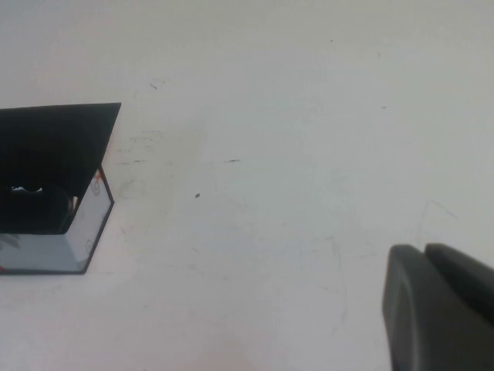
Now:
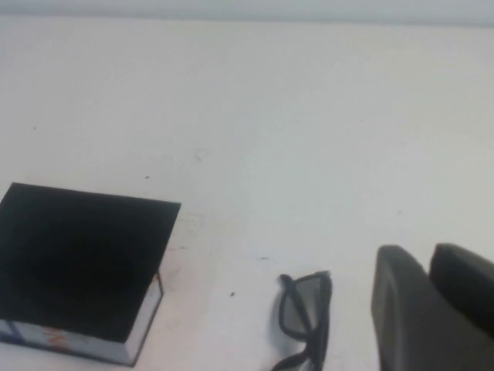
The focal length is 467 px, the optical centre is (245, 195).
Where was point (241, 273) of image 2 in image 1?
[206, 175]
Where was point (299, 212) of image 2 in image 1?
[269, 117]
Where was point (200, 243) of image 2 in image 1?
[158, 155]
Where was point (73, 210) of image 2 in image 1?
[4, 120]
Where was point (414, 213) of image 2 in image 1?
[397, 104]
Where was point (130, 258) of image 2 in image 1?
[69, 155]
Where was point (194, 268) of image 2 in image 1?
[151, 177]
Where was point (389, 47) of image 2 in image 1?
out of view
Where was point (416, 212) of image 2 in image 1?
[399, 103]
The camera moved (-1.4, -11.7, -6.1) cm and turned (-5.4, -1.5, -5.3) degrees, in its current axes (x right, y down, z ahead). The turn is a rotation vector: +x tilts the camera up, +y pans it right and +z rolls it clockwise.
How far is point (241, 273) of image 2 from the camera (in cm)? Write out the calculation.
Same point in image 1: (206, 175)
Lens distortion: small
Without the rotation = (206, 175) rotated by (5.4, 1.5, 5.3) degrees = (222, 128)
Disparity in y = 128 - 273 = -145 px
Pixels from centre = 128 - 195 = -67 px
Depth = (focal length × move down - pixels from centre × move ahead) / disparity = (467 × (-11.7) - (-67) × (-6.1)) / (-145) = (-5463.9 - 408.7) / (-145) = -5872.6 / (-145) = 40.5 cm
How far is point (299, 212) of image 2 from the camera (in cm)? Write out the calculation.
Same point in image 1: (269, 117)
Lens distortion: small
Without the rotation = (269, 117) rotated by (5.4, 1.5, 5.3) degrees = (291, 74)
Disparity in y = 74 - 212 = -138 px
Pixels from centre = 74 - 195 = -121 px
Depth = (focal length × move down - pixels from centre × move ahead) / disparity = (467 × (-11.7) - (-121) × (-6.1)) / (-138) = (-5463.9 - 738.1) / (-138) = -6202 / (-138) = 44.9 cm
